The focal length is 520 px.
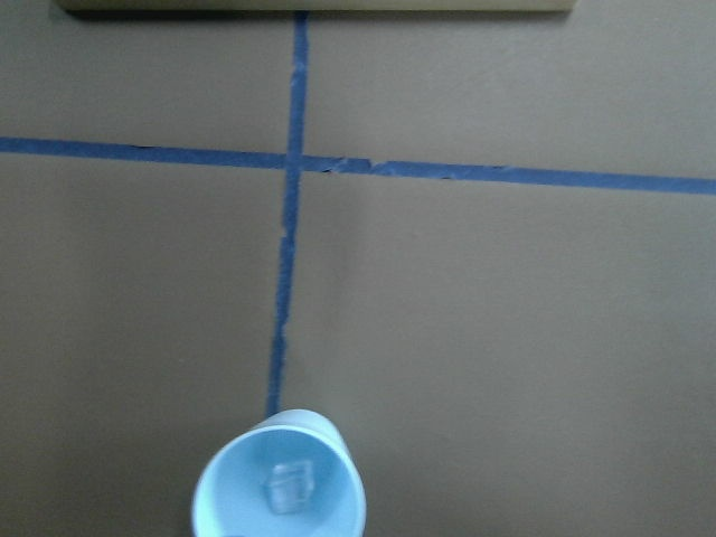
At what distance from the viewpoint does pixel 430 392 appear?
1.051 feet

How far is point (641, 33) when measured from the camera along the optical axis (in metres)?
0.33

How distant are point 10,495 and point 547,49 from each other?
435 millimetres

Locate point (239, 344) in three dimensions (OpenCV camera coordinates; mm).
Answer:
(-74, 48, 320)

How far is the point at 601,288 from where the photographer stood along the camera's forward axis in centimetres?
32.5

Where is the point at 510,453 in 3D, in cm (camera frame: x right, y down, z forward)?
(9.3, 11.5, 31.9)

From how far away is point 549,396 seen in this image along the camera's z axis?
12.66 inches

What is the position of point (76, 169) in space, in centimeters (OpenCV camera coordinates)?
(-17.7, -6.1, 32.4)

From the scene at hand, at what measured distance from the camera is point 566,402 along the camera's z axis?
32.2 cm

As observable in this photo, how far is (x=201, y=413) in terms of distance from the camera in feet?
1.04

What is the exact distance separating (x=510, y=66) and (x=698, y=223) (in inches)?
6.12

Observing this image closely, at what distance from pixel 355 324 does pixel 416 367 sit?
0.152 feet

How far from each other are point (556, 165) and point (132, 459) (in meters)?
0.32

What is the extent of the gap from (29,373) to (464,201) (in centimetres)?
29.0

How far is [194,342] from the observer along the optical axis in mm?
320

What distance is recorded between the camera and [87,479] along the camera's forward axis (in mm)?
315

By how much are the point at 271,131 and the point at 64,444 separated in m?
0.23

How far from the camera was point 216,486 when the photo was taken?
0.841 ft
